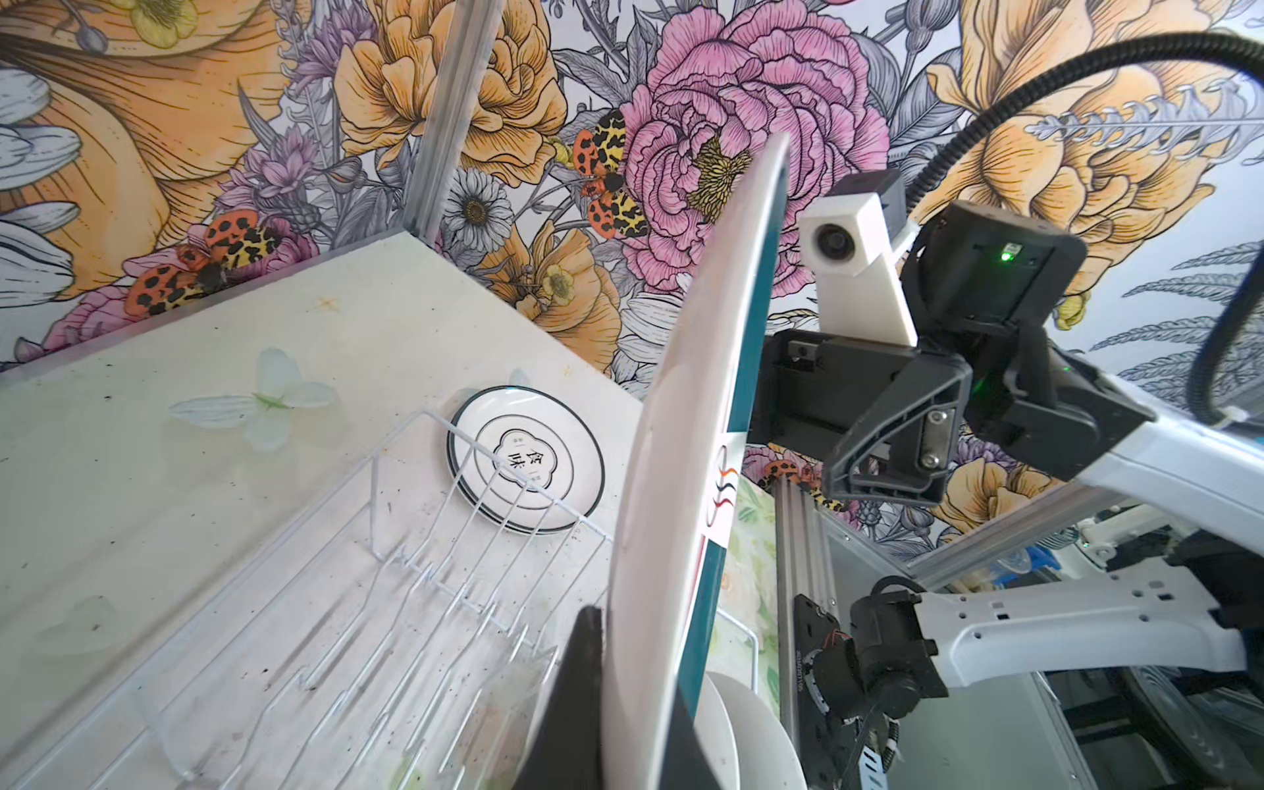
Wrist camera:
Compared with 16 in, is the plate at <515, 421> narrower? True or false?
True.
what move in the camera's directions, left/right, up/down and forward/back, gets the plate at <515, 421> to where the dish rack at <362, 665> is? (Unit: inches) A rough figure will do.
left 3 / down 6 / back 8
